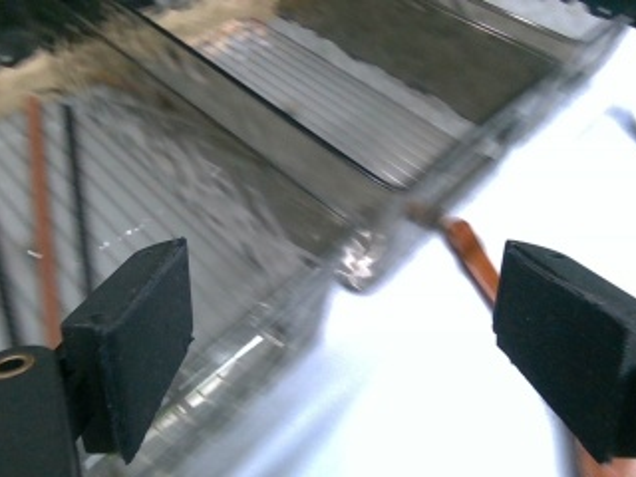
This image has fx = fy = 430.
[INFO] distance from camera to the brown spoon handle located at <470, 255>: 9.3 inches
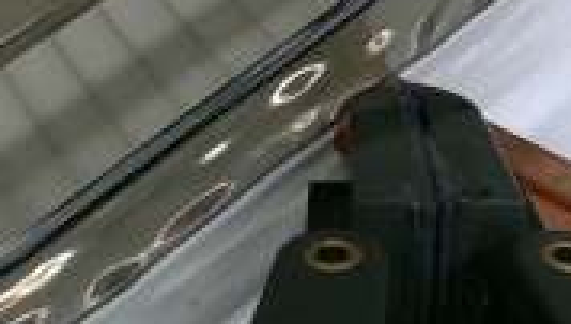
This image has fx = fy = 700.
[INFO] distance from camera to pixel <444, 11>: 4.5 inches
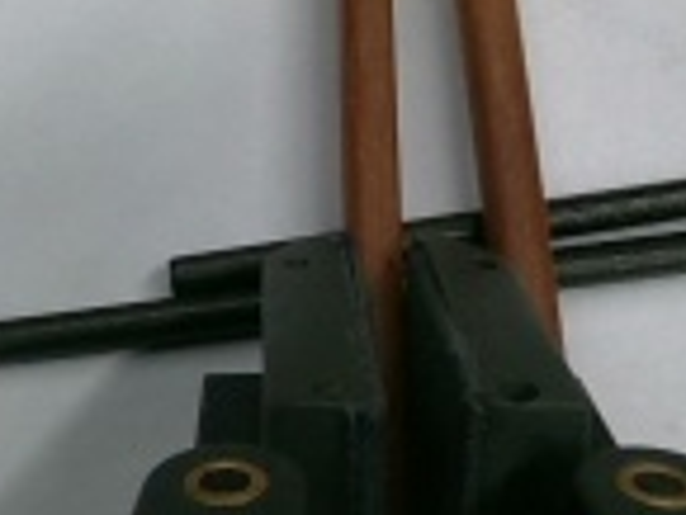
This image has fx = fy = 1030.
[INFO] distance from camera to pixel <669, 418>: 4.7 inches
